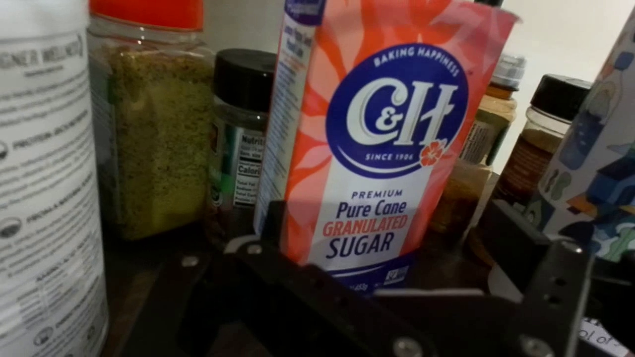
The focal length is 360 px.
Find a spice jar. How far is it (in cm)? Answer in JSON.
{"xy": [245, 66], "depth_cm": 17.9}
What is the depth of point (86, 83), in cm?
11.6
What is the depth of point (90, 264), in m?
0.134
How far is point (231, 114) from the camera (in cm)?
19.0
